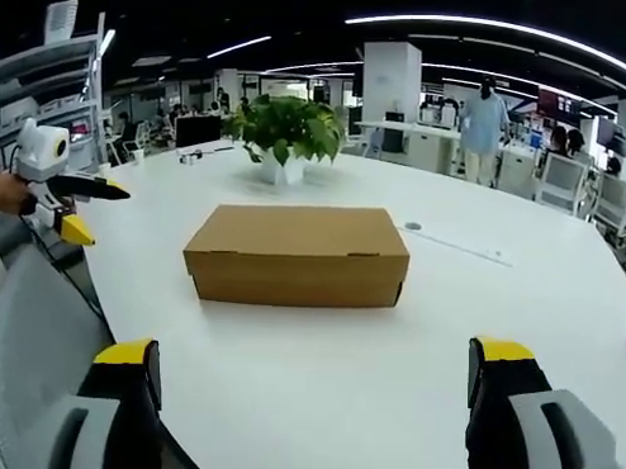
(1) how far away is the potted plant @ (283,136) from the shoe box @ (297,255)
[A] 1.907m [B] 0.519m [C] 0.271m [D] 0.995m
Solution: [B] 0.519m
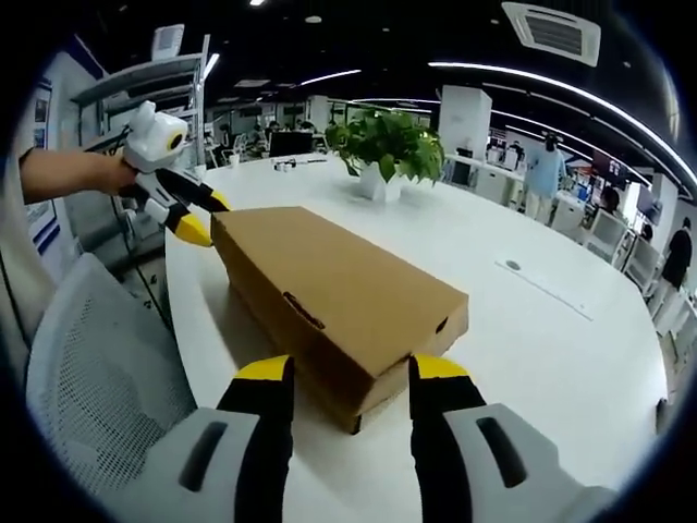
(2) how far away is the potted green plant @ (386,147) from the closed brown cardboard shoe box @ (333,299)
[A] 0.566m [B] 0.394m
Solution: [A] 0.566m
